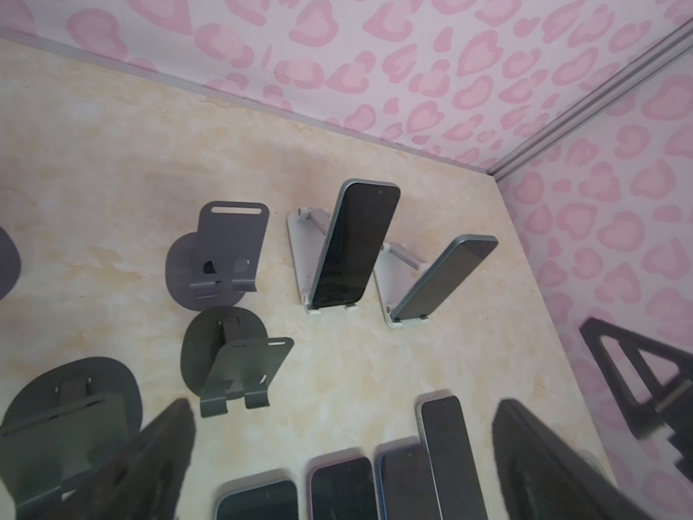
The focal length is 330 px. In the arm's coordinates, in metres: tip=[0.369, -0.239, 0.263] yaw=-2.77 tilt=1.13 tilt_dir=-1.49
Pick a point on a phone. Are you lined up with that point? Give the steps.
Phone: at (366, 202)
Going straight down, the gripper lands at: (190, 443)
Error right in the image ≈ 0.095 m
Error up in the image ≈ 0.187 m
Image right, in the arm's axes = (cos(yaw), sin(yaw)) = (cos(-2.77), sin(-2.77)) = (-0.932, -0.363)
Image up, in the arm's axes = (-sin(yaw), cos(yaw)) = (0.363, -0.932)
Move = error right × image right + error up × image up = 0.095 × (-0.932, -0.363) + 0.187 × (0.363, -0.932) = (-0.021, -0.209) m
New position = tip + move = (0.369, -0.239) + (-0.021, -0.209) = (0.348, -0.448) m
Distance to move = √((-0.021)² + (-0.209)²) = 0.210 m
Lined up (within 0.02 m)? 0.210 ≥ 0.02, so no
